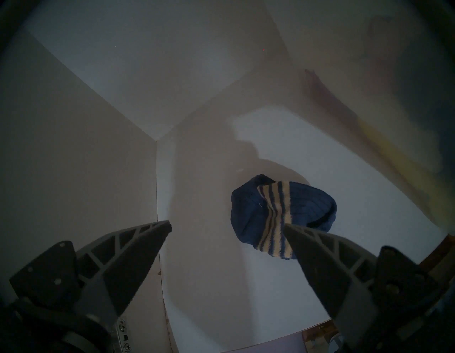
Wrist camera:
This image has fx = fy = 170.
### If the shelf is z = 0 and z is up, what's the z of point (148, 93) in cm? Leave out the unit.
12.5

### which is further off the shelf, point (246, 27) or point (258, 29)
point (246, 27)

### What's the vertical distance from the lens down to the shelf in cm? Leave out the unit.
23.4

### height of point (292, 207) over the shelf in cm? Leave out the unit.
6.0

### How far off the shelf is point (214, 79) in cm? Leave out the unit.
4.0

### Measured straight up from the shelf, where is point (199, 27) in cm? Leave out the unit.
16.1

